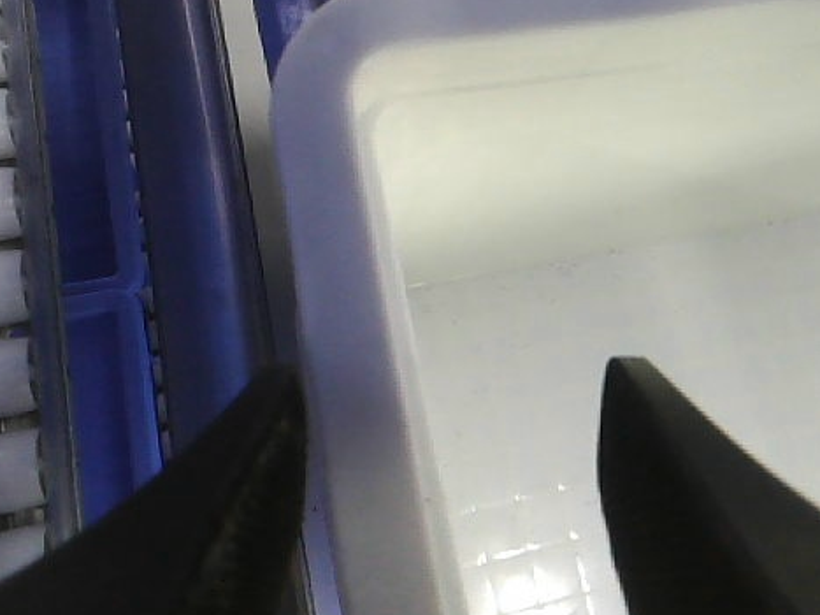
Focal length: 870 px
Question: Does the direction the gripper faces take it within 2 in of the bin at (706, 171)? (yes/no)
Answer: No

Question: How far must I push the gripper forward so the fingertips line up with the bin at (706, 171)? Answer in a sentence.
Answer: The bin at (706, 171) lies ahead of the gripper tips, along the gripper axis, by 0.147 m.

